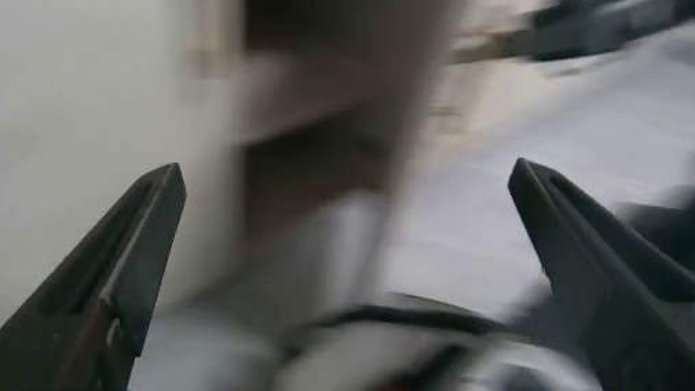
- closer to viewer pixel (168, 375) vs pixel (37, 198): pixel (37, 198)
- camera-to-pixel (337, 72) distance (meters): 0.75
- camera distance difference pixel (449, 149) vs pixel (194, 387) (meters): 0.38
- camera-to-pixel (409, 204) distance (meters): 1.16
